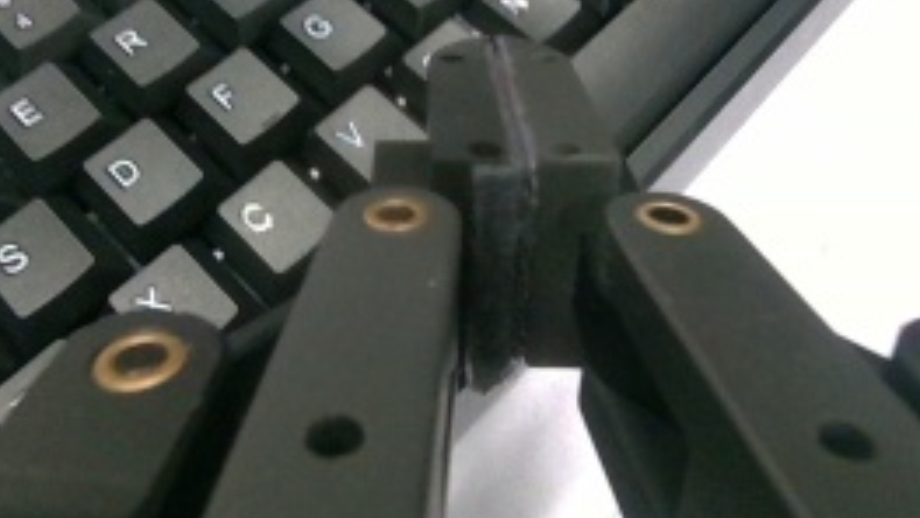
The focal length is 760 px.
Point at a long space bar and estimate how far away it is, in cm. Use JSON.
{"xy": [652, 54], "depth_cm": 12.9}
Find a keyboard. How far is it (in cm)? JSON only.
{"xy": [47, 113], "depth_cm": 11.5}
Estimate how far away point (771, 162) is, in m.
0.141
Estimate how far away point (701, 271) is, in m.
0.067
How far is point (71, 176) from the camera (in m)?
0.115
